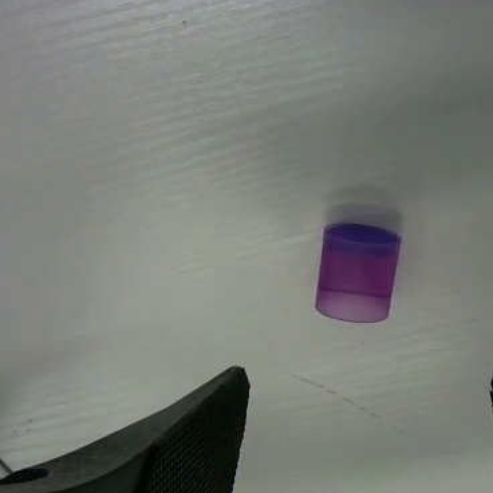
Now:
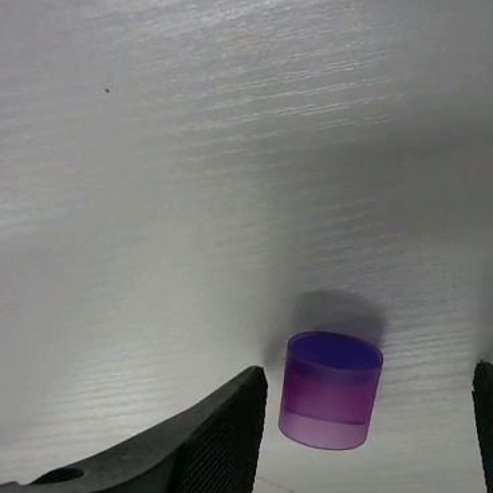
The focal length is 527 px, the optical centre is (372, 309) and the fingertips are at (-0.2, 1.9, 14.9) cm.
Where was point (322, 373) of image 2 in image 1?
[354, 247]
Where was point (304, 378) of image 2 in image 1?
[339, 254]
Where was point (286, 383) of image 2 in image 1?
[322, 263]
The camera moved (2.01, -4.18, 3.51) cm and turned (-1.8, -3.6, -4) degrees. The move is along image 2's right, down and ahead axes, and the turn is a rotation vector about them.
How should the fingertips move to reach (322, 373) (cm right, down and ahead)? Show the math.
Match in image 1: (354, 247)
Lens distortion: small
Without the rotation = (354, 247) rotated by (1.8, 3.6, 4) degrees = (392, 230)
Parallax in y = 230 - 373 = -143 px
Pixels from centre = 230 - 309 = -79 px
Depth = (focal length · move down - pixels from centre · move ahead) / parallax = (527 · (-4.18) - (-79) · 3.51) / (-143) = (-2202.86 - (-277.29)) / (-143) = -1925.57 / (-143) = 13.5 cm
Right of the camera = (x - centre x) · depth / focal length = (322 - 372) · 13.5 / 527 = -1.3 cm
Down from the camera = (y - centre y) · depth / focal length = (373 - 309) · 13.5 / 527 = 1.6 cm
Offset = (right, down, depth) - fingertips = (-1.3, 1.6, 13.5) - (-0.2, 1.9, 14.9) = (-1.1, -0.3, -1.4) cm
Would the fingertips close on that exact spot? maybe
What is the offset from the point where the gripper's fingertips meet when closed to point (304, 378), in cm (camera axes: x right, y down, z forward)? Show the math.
Match in image 1: (339, 254)
Lens distortion: small
Without the rotation = (339, 254) rotated by (1.8, 3.6, 4) degrees = (377, 236)
Parallax in y = 236 - 378 = -142 px
Pixels from centre = 236 - 309 = -73 px
Depth = (focal length · move down - pixels from centre · move ahead) / parallax = (527 · (-4.18) - (-73) · 3.51) / (-142) = (-2202.86 - (-256.23)) / (-142) = -1946.63 / (-142) = 13.7 cm
Right of the camera = (x - centre x) · depth / focal length = (304 - 372) · 13.7 / 527 = -1.8 cm
Down from the camera = (y - centre y) · depth / focal length = (378 - 309) · 13.7 / 527 = 1.8 cm
Offset = (right, down, depth) - fingertips = (-1.8, 1.8, 13.7) - (-0.2, 1.9, 14.9) = (-1.6, -0.1, -1.2) cm
Would the fingertips close on that exact spot? maybe
